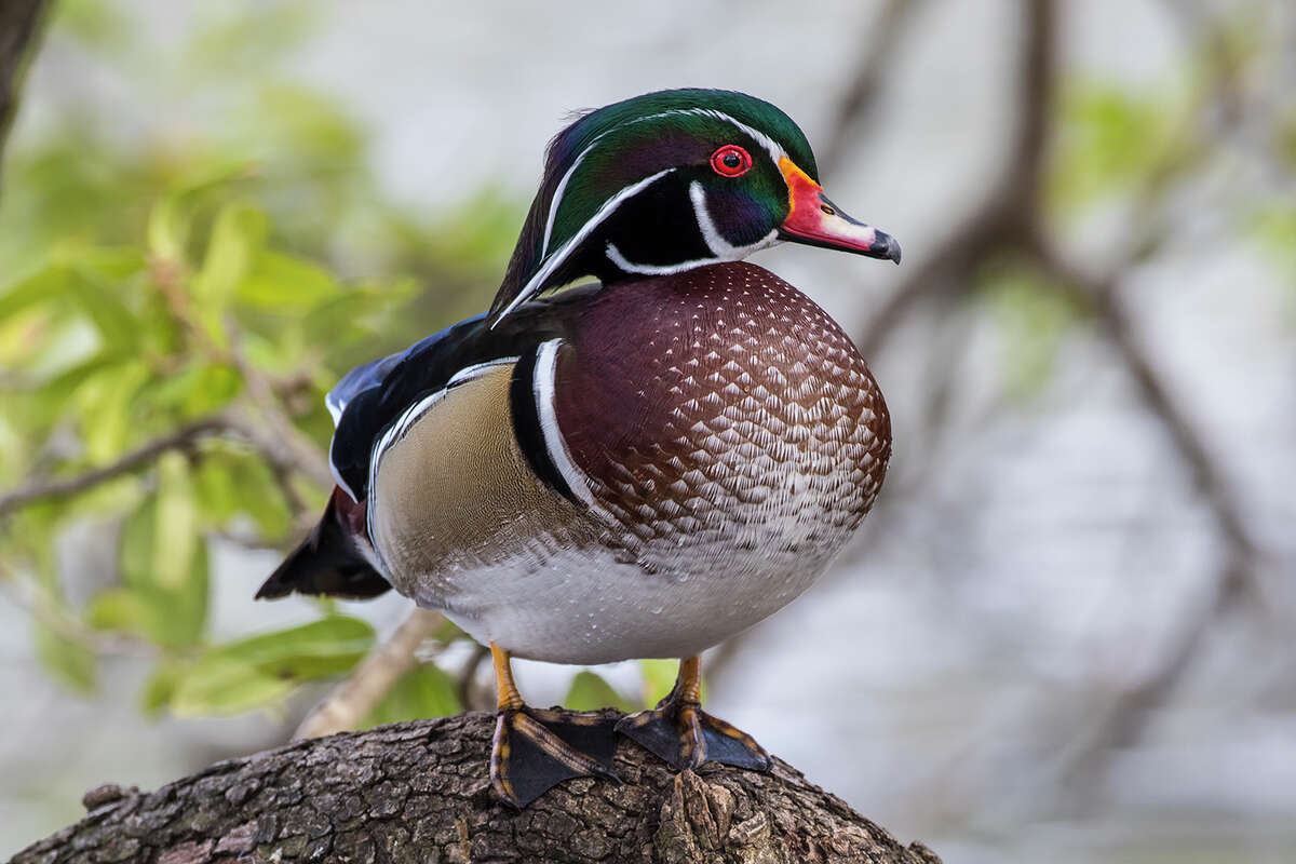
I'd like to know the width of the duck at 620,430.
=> 15.6 centimeters
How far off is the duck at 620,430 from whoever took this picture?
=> 67.8 centimeters
